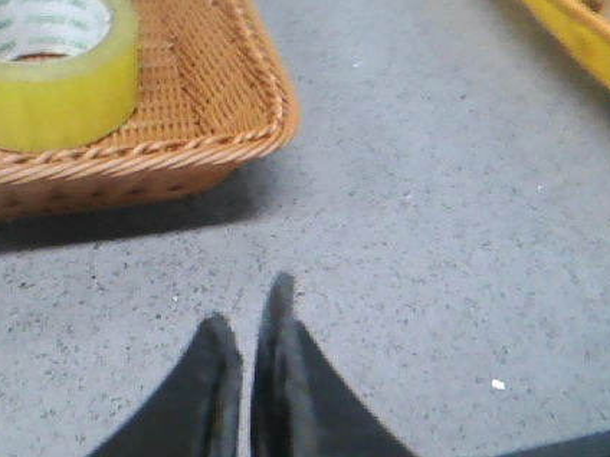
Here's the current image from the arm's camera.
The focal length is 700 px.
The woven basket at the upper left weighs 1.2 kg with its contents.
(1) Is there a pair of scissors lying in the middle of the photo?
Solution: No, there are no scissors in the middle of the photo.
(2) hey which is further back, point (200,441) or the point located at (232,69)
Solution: the point located at (232,69)
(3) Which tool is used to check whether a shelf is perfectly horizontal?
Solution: A spirit level.
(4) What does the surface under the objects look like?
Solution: It is a grey, speckled surface that looks like stone or a countertop.
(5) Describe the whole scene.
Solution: A woven tan basket holding a roll of yellowish tape sits at the upper left of a grey speckled surface. Part of something yellow and brown shows at the upper right corner. A dark, blurry gripper reaches in from the bottom edge.
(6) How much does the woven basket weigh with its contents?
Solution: It weighs 1.2 kg with its contents.
